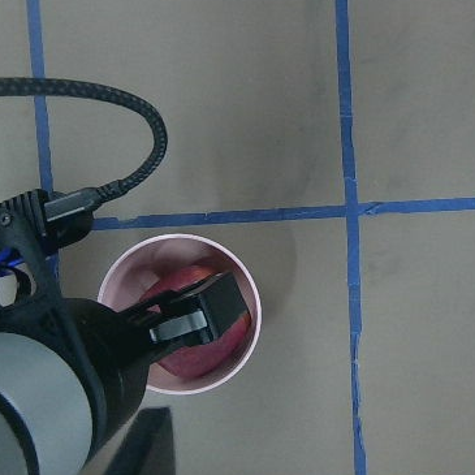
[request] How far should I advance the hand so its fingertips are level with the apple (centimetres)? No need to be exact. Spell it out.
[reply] Twenty-nine centimetres
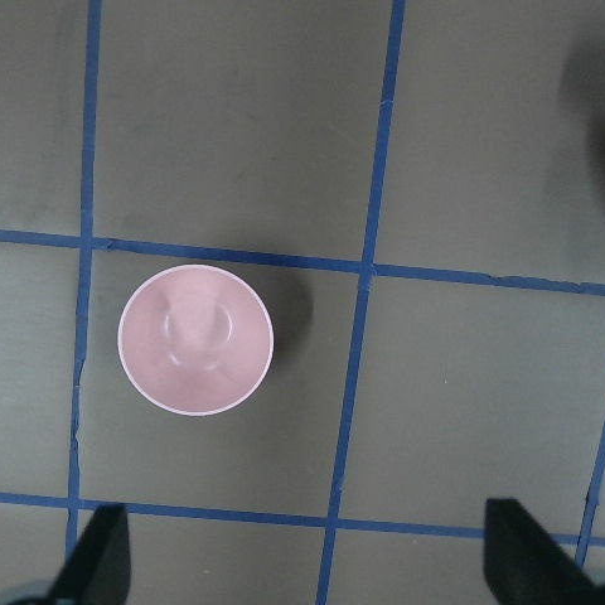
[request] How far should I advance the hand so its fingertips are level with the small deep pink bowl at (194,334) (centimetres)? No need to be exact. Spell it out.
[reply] Thirty-four centimetres
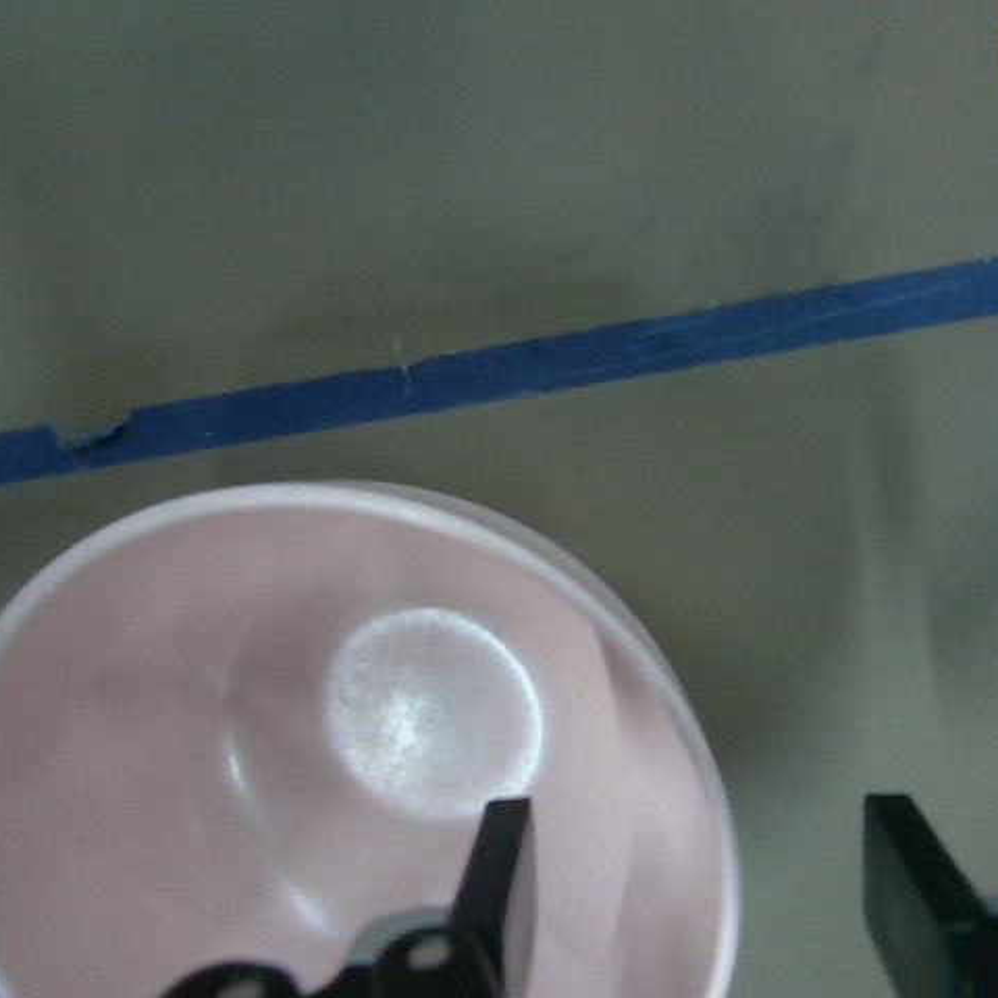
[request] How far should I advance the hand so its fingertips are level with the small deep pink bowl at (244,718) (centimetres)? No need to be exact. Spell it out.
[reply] Three centimetres
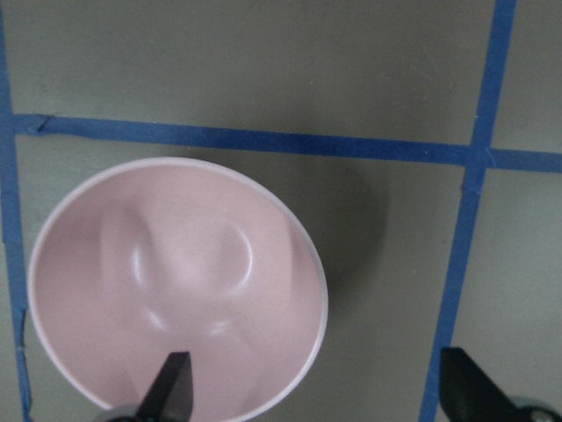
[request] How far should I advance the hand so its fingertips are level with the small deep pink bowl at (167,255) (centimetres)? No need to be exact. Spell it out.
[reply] Six centimetres
